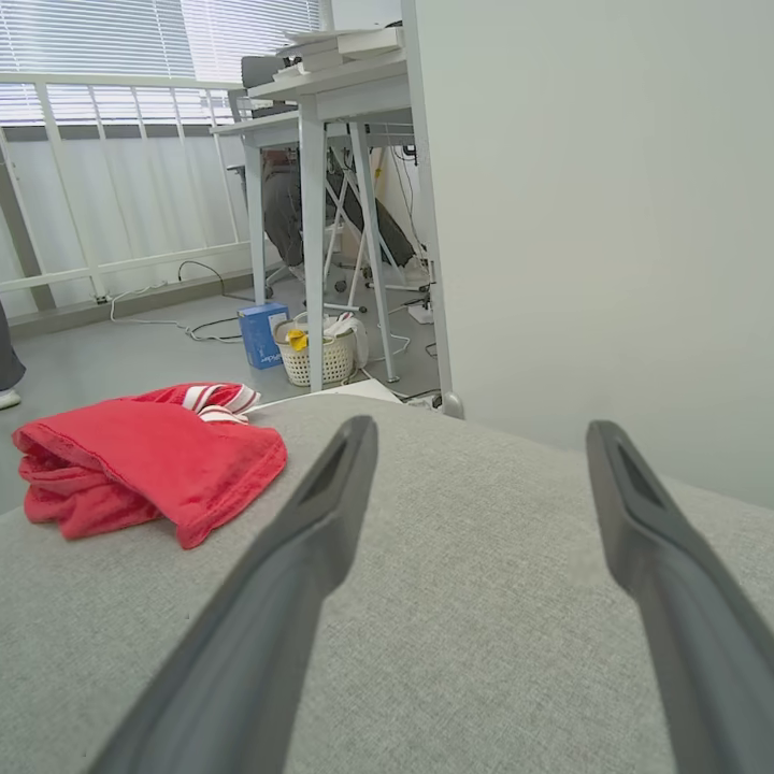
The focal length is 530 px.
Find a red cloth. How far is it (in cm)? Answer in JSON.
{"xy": [151, 455], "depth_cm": 34.5}
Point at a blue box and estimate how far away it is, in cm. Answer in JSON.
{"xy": [261, 318], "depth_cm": 160.5}
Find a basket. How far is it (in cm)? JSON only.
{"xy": [338, 347], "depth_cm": 144.5}
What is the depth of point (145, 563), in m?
0.311
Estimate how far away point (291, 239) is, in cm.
234.5
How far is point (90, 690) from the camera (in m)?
0.234
